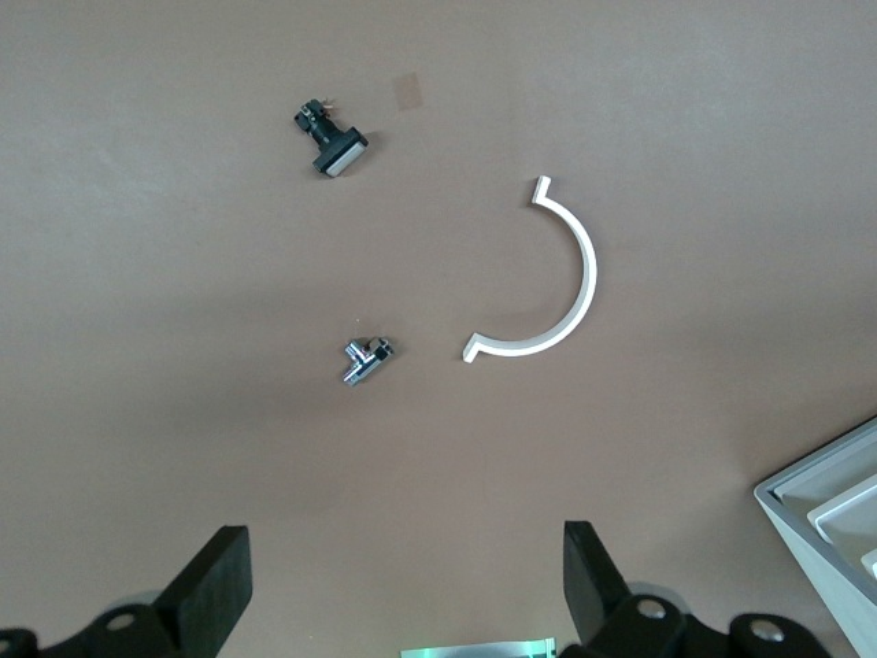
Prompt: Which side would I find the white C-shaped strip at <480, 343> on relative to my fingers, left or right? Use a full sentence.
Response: From the hand's current position, the white C-shaped strip at <480, 343> is to the right.

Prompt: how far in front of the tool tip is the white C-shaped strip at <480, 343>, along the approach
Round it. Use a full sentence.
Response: To be level with the white C-shaped strip at <480, 343>, the gripper must still advance 0.38 m.

